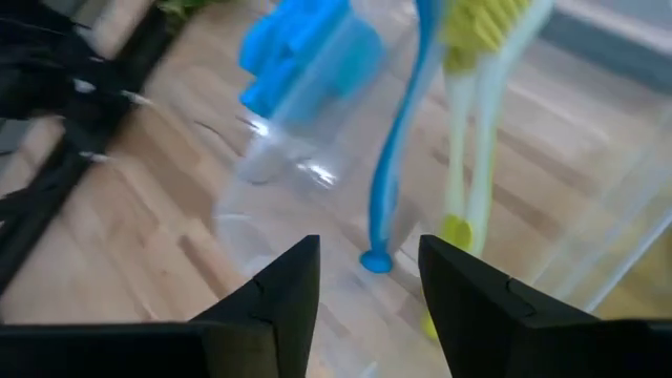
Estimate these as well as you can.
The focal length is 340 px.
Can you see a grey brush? Nope.
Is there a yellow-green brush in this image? Yep.
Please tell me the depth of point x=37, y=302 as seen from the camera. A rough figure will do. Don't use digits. Fifty-one centimetres.
